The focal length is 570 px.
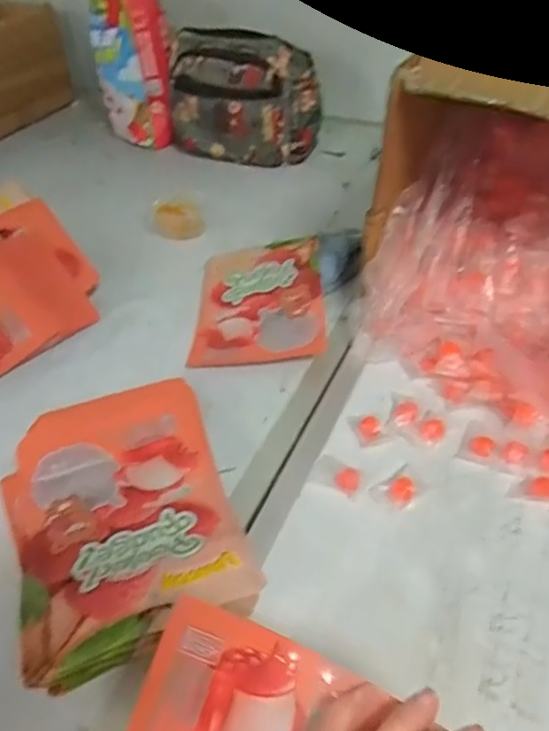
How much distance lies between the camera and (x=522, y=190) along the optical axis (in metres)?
0.60

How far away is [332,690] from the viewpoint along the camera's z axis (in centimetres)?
29.7

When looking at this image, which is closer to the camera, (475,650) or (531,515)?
(475,650)

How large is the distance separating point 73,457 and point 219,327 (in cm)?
24.9

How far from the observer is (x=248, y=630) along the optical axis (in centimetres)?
32.7

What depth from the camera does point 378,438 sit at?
0.55m

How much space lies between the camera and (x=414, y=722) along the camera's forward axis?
0.886ft

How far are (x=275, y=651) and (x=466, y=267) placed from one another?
42.9 centimetres

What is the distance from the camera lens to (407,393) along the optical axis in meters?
0.60

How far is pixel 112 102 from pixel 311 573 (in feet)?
3.14

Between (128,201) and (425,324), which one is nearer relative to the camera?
(425,324)

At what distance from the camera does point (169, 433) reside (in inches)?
21.32

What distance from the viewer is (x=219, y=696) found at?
0.32m

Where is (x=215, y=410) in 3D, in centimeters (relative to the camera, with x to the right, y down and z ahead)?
(-6.1, 4.6, 59.5)

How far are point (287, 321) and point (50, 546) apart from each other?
0.35 metres

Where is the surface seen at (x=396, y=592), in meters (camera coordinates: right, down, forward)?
(0.097, 0.180, 0.457)

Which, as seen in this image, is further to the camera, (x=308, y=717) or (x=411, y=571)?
(x=411, y=571)

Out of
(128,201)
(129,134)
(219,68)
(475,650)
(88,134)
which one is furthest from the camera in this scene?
(128,201)

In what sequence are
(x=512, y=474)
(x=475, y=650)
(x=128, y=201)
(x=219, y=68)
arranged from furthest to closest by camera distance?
1. (x=128, y=201)
2. (x=219, y=68)
3. (x=512, y=474)
4. (x=475, y=650)

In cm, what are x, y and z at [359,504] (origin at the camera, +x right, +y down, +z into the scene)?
(7.6, 12.3, 51.2)

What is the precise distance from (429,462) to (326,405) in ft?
0.40

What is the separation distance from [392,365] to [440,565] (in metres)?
0.23

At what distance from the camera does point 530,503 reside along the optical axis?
0.50m
